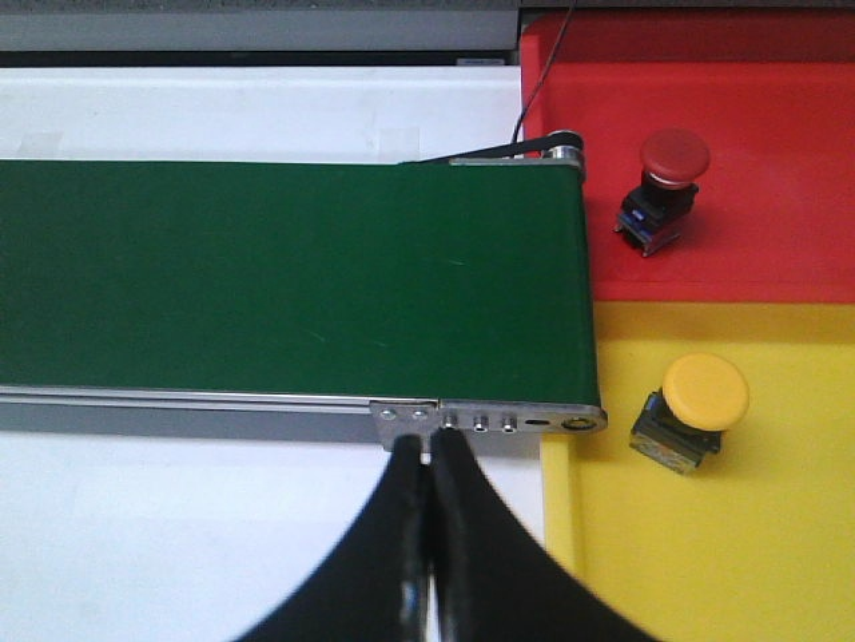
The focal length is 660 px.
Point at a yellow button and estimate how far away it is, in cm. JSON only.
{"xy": [704, 388], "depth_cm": 30.3}
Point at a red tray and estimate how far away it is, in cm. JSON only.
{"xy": [758, 80], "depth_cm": 50.4}
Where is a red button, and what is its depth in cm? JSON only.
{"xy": [675, 154], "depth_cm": 37.2}
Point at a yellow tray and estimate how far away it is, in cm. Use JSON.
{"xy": [735, 549], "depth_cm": 33.8}
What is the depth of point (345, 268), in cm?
35.7
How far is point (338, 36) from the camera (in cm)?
53.1
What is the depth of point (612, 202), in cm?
45.5
